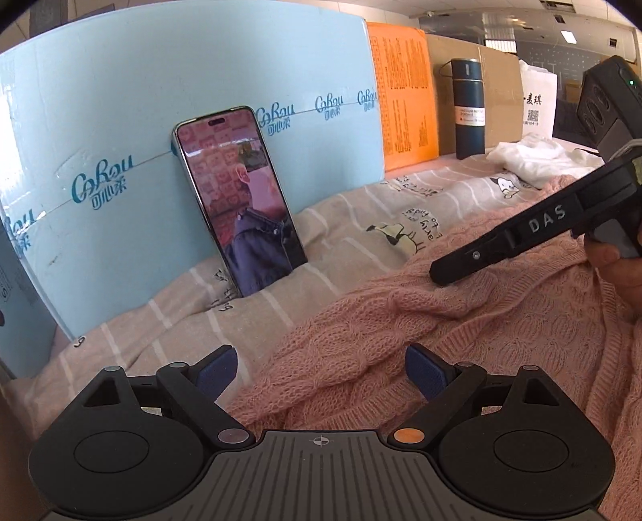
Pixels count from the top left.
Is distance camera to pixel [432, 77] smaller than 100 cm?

yes

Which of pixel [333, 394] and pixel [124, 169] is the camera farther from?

pixel [124, 169]

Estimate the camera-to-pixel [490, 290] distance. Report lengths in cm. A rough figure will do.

20

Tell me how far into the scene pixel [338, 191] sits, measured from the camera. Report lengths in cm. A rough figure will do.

38

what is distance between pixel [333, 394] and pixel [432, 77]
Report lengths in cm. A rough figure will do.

61

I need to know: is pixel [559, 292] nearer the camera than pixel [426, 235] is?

yes

